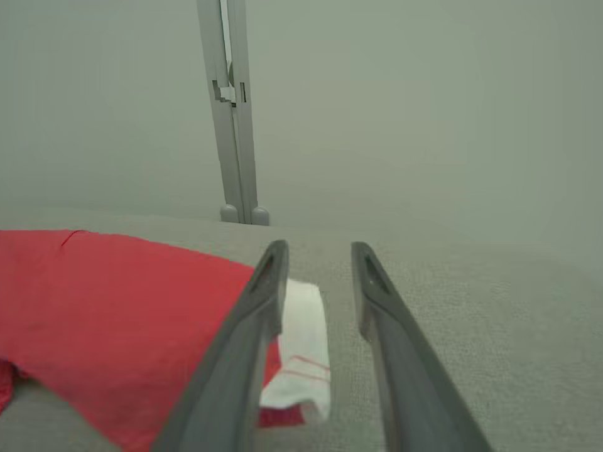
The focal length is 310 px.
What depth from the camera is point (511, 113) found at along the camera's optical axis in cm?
53.5

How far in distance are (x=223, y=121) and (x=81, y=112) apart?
305mm

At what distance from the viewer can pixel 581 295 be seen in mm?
310

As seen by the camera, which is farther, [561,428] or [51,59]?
[51,59]

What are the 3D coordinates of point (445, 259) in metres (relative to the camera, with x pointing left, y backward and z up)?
(-0.165, -0.349, -0.038)

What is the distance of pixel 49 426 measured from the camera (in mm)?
187

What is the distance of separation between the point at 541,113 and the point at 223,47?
577 mm

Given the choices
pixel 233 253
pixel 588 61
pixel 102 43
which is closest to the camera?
pixel 233 253

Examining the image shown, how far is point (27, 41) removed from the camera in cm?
57.8

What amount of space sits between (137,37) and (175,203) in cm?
33.4

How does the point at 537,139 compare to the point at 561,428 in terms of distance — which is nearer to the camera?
the point at 561,428

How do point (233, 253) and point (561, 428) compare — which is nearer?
point (561, 428)

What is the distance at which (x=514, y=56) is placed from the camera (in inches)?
19.32

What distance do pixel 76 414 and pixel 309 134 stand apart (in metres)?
0.533

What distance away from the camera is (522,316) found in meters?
0.276

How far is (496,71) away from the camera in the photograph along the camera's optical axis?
50.6cm

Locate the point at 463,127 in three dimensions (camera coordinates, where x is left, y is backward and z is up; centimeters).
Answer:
(-29.9, -55.8, 18.2)

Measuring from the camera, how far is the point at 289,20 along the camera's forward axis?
511 mm

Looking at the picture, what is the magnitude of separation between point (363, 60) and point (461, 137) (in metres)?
0.231

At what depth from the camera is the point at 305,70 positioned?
548 millimetres

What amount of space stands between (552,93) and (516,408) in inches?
21.59

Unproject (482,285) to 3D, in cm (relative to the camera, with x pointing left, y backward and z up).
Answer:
(-18.6, -31.1, -6.1)

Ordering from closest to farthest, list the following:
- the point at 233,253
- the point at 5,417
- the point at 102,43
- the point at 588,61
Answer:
the point at 5,417, the point at 233,253, the point at 588,61, the point at 102,43
